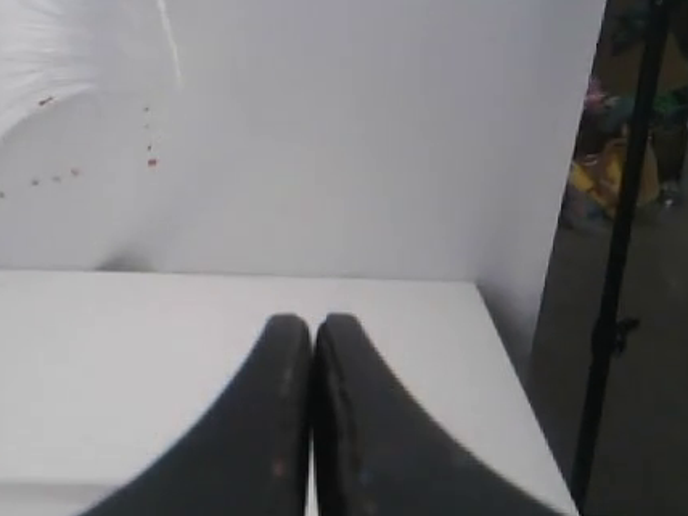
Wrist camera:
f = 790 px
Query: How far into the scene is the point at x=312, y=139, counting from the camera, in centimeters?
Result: Roughly 82.5 centimeters from the viewpoint.
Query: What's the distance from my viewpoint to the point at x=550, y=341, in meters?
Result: Maybe 2.068 meters.
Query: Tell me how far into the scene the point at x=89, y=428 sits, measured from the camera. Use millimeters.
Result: It's 676 millimeters away.
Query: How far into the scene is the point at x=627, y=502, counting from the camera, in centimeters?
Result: 159.9 centimeters or so.
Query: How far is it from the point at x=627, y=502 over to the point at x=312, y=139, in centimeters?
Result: About 112.5 centimeters, straight-line.
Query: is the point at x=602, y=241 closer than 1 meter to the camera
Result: no
